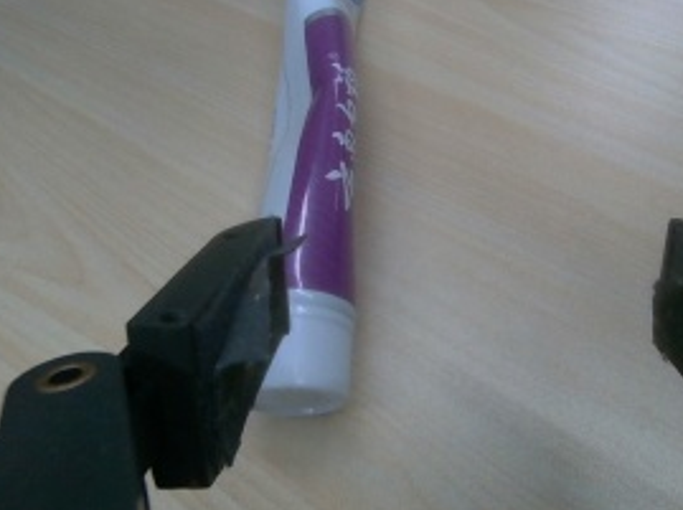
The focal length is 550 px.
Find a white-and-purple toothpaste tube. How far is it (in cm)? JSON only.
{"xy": [311, 168], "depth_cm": 15.2}
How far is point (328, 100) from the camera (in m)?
0.166
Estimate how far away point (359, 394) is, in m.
0.149
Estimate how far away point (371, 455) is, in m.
0.140
